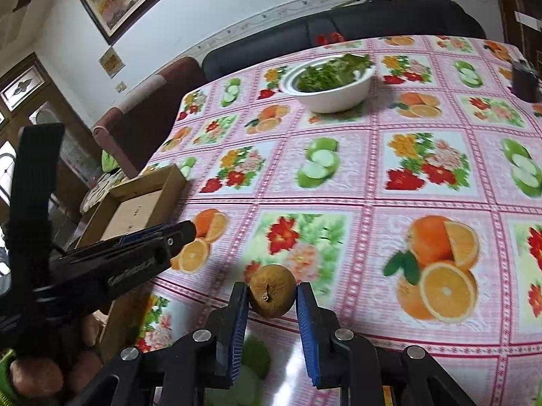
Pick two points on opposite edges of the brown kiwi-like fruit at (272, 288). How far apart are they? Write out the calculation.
Actual span ≈ 2.6 cm
Endpoints: (271, 264), (274, 317)
Apparent span = √((274 − 271)² + (317 − 264)²) = 53 px
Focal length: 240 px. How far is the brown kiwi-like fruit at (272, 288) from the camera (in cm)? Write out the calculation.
Distance from the camera = focal length × actual span / apparent span = 240 × 2.6 / 53 = 11.8 cm
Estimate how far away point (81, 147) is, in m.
2.387
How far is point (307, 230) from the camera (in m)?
0.218
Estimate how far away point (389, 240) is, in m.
0.177
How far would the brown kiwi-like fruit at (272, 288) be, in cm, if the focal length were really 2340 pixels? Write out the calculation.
Distance from the camera = focal length × actual span / apparent span = 2340 × 2.6 / 53 = 114.8 cm
